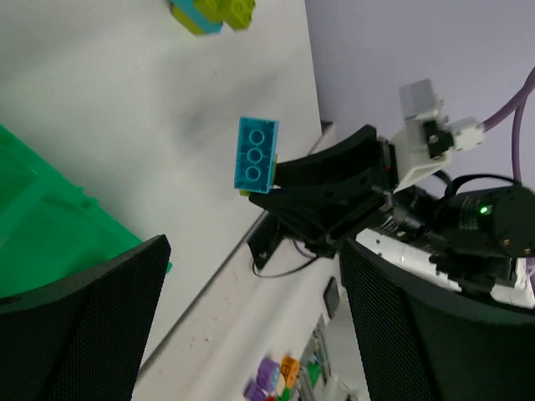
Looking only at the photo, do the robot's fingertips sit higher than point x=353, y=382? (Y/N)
Y.

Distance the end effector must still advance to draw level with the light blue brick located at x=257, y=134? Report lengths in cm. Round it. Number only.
14

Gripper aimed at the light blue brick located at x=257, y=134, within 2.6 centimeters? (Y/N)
N.

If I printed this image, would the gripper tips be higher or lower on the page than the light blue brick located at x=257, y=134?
Lower.

